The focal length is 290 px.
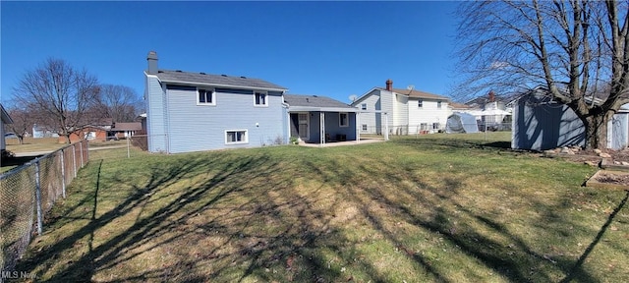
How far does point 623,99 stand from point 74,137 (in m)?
59.2

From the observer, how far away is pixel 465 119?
101ft

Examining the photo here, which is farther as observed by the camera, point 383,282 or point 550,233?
point 550,233

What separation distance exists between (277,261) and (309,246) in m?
0.53

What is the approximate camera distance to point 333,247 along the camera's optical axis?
365cm

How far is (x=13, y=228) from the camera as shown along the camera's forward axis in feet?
12.9

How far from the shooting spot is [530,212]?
15.4 ft

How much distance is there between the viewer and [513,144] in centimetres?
1359

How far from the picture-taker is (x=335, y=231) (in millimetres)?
4156

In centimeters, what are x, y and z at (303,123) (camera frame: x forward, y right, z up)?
(2050, -81, 130)

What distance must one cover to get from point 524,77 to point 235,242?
11.5 m

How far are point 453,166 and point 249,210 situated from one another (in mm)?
6520

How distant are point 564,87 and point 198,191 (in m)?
13.0

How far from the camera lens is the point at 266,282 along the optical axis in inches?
114

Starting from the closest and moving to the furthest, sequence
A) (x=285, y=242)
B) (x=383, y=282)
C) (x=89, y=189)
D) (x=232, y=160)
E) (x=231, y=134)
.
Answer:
(x=383, y=282)
(x=285, y=242)
(x=89, y=189)
(x=232, y=160)
(x=231, y=134)

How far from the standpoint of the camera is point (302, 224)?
4.47 m

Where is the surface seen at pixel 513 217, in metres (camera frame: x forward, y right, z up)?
(4.51, 3.12, -1.19)

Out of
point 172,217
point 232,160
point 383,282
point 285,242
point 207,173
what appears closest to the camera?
point 383,282

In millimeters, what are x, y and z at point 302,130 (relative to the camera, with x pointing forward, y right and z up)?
(20531, -878, 807)

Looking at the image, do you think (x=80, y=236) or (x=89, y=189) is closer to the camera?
(x=80, y=236)

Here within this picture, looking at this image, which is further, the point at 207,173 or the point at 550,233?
the point at 207,173

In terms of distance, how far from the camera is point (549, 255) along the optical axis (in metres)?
3.28

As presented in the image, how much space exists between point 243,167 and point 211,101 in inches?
319
